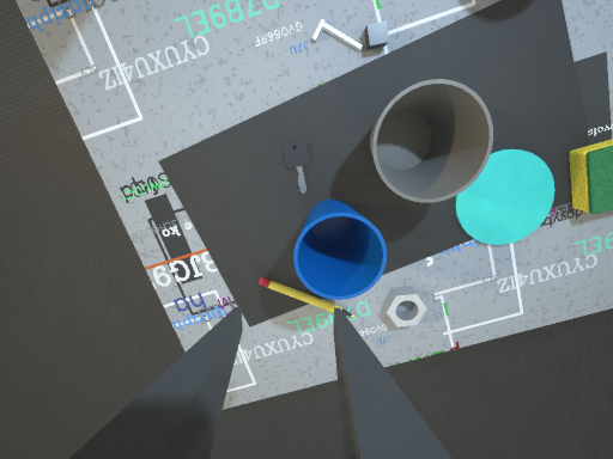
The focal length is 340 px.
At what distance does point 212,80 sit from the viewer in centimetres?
32.8

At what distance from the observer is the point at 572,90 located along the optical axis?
328 millimetres

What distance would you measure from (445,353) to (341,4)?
1.244 m

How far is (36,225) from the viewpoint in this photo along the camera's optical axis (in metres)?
1.114

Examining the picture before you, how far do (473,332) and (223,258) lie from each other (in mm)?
306

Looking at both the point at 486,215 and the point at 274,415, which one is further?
the point at 274,415

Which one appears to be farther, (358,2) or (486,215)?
(486,215)

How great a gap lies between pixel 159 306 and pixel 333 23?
1.134 meters

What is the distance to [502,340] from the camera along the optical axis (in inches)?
48.52

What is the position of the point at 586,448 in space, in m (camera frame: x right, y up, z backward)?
(1.130, -0.888, -1.373)

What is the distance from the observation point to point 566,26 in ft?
1.026

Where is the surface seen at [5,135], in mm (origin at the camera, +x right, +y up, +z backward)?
(-917, 286, -1034)

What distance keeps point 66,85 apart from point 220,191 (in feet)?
0.579

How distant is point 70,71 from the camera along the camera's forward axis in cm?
32.5

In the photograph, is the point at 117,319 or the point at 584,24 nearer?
the point at 584,24

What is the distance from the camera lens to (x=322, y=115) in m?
0.335

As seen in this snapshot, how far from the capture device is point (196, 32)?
316mm
